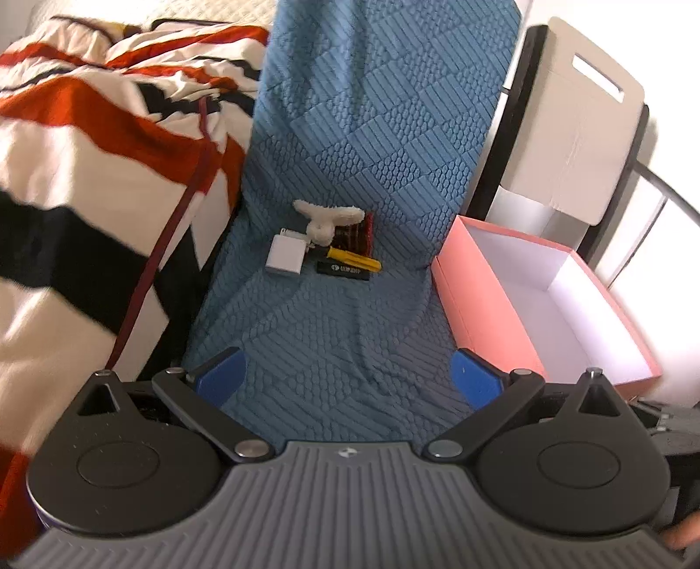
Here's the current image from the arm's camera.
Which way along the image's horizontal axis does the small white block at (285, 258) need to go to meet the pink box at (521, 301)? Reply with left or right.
right
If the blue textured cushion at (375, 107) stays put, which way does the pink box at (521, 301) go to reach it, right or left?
left
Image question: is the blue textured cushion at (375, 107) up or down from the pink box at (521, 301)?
up
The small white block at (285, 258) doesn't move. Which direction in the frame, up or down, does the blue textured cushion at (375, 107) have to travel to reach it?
down
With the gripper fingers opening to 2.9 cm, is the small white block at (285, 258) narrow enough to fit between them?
no
